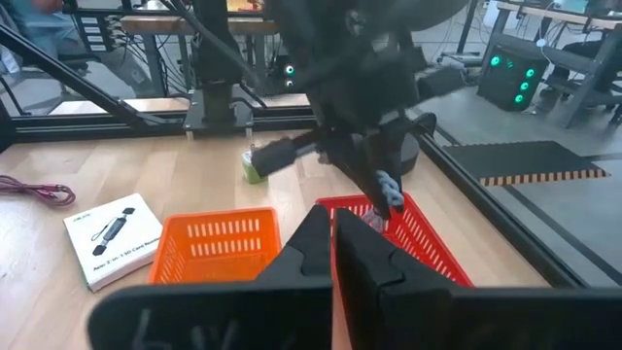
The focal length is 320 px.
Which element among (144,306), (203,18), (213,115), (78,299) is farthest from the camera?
(213,115)

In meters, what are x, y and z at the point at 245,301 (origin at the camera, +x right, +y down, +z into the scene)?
(-0.007, 0.014, 0.035)

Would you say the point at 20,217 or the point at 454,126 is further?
the point at 454,126

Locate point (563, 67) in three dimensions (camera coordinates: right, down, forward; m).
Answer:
(2.313, -0.973, 2.871)

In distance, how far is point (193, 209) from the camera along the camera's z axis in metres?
0.421

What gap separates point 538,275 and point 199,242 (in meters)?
0.378

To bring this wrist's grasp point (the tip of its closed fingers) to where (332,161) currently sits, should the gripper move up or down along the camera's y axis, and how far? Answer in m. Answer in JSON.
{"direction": "up", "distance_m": 0.028}

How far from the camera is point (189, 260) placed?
1.102ft

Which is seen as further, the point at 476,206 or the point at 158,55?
the point at 158,55

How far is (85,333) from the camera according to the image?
278 millimetres

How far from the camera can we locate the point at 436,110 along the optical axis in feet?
9.948

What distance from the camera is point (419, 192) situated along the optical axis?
0.474 meters

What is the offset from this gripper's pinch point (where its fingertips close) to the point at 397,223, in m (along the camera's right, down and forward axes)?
(0.096, 0.041, 0.275)

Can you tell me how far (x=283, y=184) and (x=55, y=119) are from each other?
1.489ft

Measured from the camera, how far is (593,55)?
2.716m

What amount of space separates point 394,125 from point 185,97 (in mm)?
591

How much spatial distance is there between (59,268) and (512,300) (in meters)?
0.423

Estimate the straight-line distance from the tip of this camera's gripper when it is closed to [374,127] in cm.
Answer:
15.8

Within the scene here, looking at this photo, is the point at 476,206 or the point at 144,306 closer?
the point at 144,306

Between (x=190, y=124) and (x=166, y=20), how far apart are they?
1.281m

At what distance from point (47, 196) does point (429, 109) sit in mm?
3107

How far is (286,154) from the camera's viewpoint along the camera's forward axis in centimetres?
23.9

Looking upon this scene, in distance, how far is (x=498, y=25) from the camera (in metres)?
3.370

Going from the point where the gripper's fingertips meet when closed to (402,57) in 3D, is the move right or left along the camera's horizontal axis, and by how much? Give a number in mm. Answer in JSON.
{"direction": "right", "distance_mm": 47}

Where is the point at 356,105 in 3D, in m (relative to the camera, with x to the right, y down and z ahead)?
(0.034, -0.050, 0.233)

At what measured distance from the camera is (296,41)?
24.5 centimetres

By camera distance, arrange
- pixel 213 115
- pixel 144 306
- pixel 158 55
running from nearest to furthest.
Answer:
1. pixel 144 306
2. pixel 213 115
3. pixel 158 55
